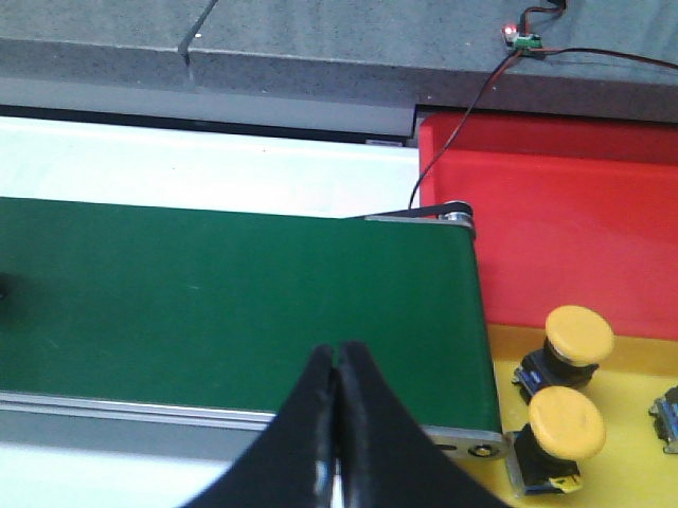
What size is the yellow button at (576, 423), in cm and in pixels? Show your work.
True size ≈ 3.6 cm
Edge pixels: (530, 423), (603, 423)
Apparent size = 603 − 530 = 73 px
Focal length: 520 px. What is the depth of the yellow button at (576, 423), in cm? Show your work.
Depth = focal length × true size ÷ apparent size = 520 × 3.6 ÷ 73 = 25.6 cm
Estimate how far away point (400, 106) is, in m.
0.52
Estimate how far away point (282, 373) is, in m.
0.29
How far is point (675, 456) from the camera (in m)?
0.33
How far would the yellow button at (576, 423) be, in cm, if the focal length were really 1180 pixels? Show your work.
Depth = focal length × true size ÷ apparent size = 1180 × 3.6 ÷ 73 = 58.2 cm
